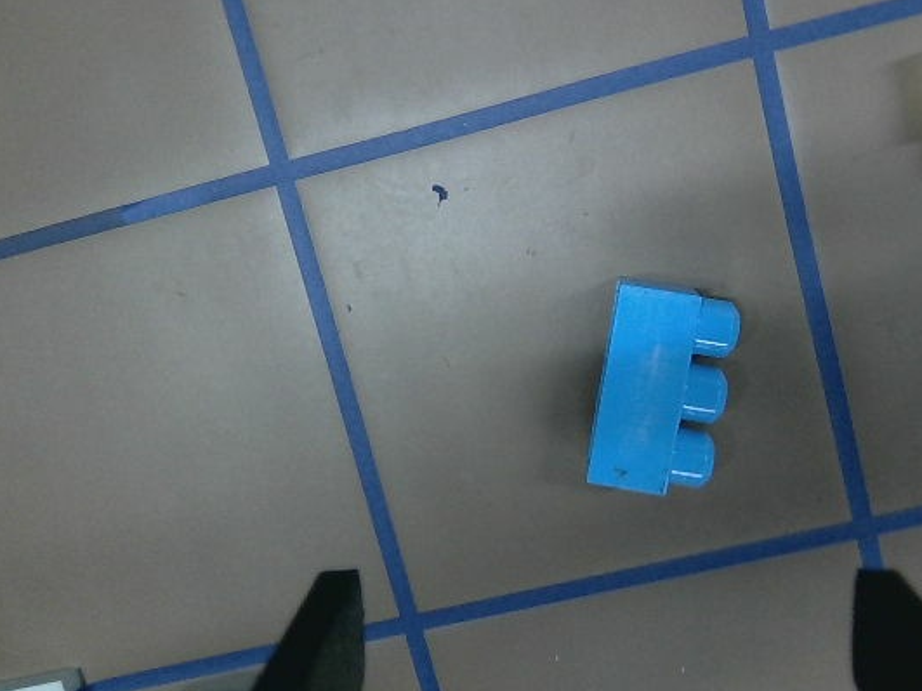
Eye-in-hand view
(1) Looking at the image, how far left or right of the fingertips is the block at column 657, row 388, in centimeters?
Solution: My estimate is 3.4 cm to the right.
(2) How far is the block at column 657, row 388 from where the picture was taken, in centimeters?
Solution: Roughly 36.9 cm.
